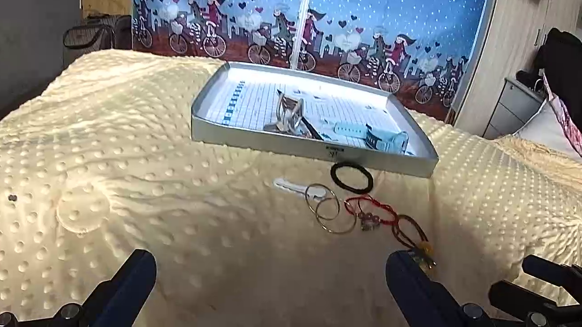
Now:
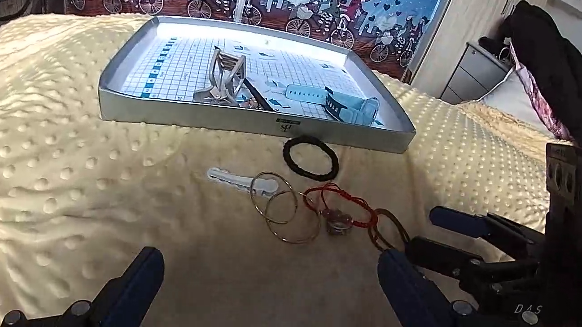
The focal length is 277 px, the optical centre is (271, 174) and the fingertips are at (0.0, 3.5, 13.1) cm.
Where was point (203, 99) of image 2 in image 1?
[271, 130]
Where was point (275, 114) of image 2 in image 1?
[325, 142]
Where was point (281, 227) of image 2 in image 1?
[327, 222]
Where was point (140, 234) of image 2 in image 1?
[228, 213]
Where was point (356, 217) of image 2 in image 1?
[382, 217]
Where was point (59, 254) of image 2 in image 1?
[167, 219]
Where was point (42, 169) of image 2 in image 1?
[151, 167]
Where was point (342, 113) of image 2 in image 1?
[377, 144]
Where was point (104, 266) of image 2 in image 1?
[202, 228]
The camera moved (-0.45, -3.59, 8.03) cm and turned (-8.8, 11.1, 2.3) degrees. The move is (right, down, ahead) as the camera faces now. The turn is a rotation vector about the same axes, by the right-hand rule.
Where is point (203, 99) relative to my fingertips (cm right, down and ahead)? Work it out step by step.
In image 1: (271, 130)
Lens distortion: too large to triangulate
Estimated depth ≈ 26.8 cm
Right of the camera ≈ -6.9 cm
Down from the camera ≈ -7.6 cm
From the fingertips = (right, down, depth) − fingertips = (-6.9, -7.6, 26.8) − (0.0, 3.5, 13.1) = (-6.9, -11.1, 13.7) cm
Would the fingertips close on that exact spot? no
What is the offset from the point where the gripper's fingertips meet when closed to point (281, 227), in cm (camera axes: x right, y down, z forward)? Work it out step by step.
In image 1: (327, 222)
Lens distortion: small
Without the rotation = (327, 222) rotated by (8.8, -11.1, -2.3) degrees = (273, 177)
Disparity in y = 177 − 227 = -50 px
Pixels from centre = 177 − 174 = 3 px
Depth = (focal length × move down − pixels from centre × move ahead) / disparity = (277 × (-3.59) − 3 × 8.03) / (-50) = (-994.43 − 24.09) / (-50) = -1018.52 / (-50) = 20.4 cm
Right of the camera = (x − centre x) × depth / focal length = (281 − 271) × 20.4 / 277 = 0.7 cm
Down from the camera = (y − centre y) × depth / focal length = (227 − 174) × 20.4 / 277 = 3.9 cm
From the fingertips = (right, down, depth) − fingertips = (0.7, 3.9, 20.4) − (0.0, 3.5, 13.1) = (0.7, 0.4, 7.3) cm
Would the fingertips close on that exact spot? no
